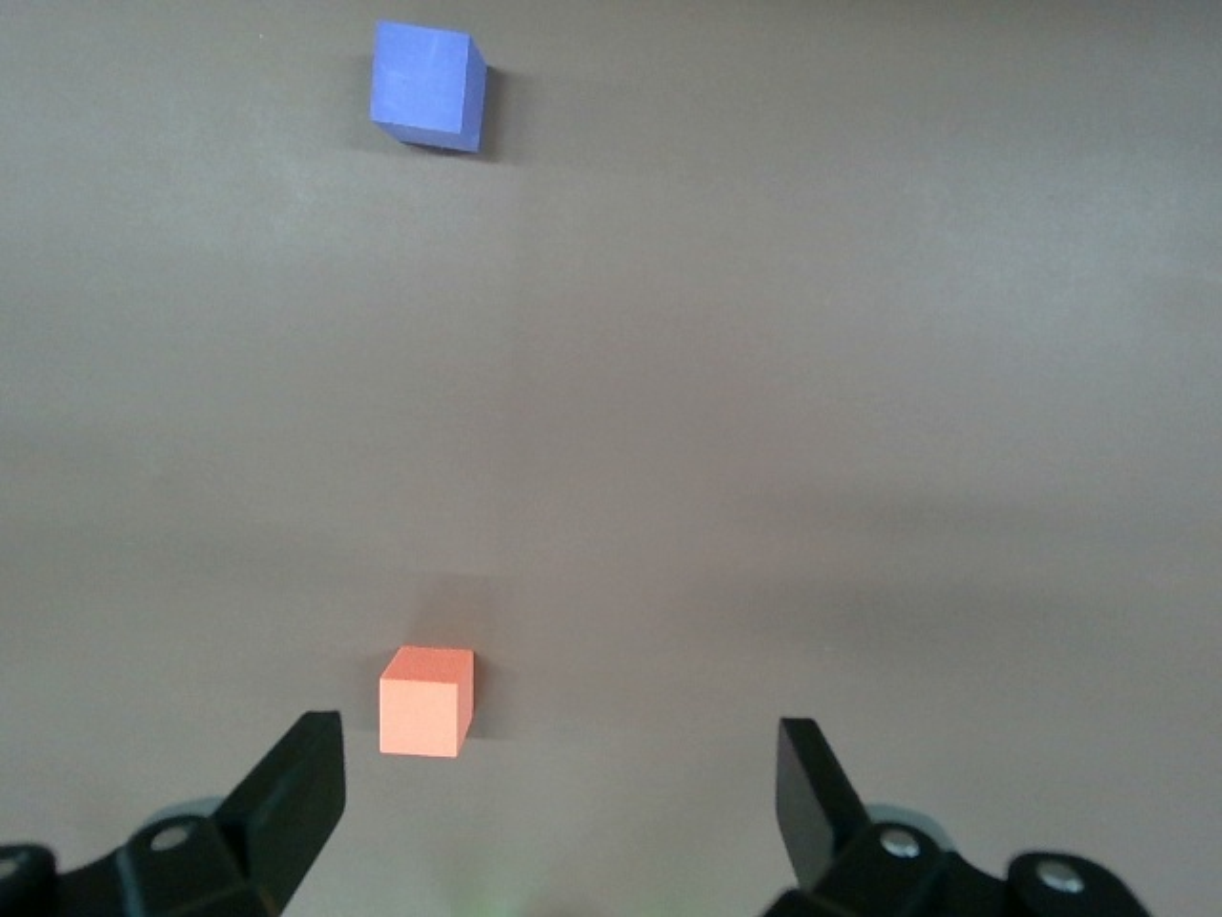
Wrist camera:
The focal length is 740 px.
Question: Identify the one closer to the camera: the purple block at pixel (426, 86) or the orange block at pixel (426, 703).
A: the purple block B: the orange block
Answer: A

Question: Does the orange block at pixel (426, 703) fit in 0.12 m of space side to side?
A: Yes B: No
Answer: A

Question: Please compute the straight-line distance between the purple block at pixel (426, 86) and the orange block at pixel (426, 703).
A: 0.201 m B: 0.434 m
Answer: B

